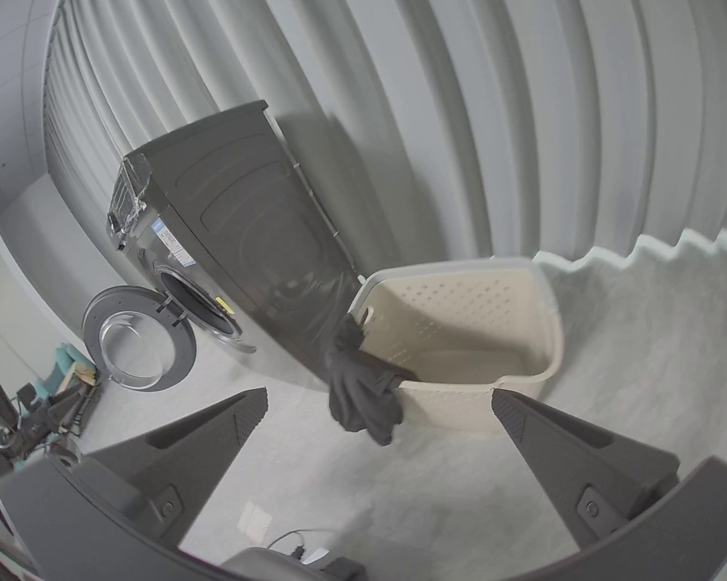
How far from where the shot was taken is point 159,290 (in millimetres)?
727

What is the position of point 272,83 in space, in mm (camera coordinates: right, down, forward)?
(-292, -635, 561)

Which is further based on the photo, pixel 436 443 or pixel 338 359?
pixel 436 443

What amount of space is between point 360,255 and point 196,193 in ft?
2.15

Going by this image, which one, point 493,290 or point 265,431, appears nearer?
point 493,290

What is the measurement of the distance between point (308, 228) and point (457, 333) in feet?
1.69

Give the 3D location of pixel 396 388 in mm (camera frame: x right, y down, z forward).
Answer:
(57, 171, 402)

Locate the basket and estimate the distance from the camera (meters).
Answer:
(486, 322), 0.563 meters

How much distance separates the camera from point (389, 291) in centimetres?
59.6

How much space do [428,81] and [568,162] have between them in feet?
1.49

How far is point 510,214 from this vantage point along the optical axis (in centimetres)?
66.4

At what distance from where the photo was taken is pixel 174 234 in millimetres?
367

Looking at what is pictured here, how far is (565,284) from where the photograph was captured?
67.2cm

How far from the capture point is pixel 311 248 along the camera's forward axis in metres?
0.68

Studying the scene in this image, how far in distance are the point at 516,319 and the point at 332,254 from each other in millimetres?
559

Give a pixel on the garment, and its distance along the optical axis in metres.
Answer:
(361, 383), 0.396 metres

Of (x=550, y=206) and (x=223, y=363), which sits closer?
(x=550, y=206)

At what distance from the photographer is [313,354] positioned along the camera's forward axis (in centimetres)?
65.9

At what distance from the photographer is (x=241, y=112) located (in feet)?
1.52
